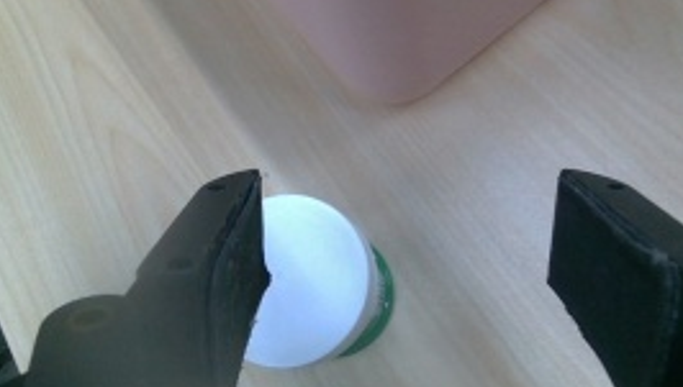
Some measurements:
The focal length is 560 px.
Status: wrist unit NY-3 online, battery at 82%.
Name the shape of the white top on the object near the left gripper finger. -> Round, like a disc
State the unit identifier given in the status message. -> NY-3
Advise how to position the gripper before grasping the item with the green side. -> Centre it between the jaws, then close gently.
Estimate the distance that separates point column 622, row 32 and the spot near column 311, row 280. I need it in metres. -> 0.139
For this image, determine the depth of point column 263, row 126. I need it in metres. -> 0.204
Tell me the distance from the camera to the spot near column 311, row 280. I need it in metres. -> 0.129
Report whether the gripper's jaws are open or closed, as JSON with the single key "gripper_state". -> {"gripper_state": "open"}
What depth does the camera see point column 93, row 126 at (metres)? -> 0.219
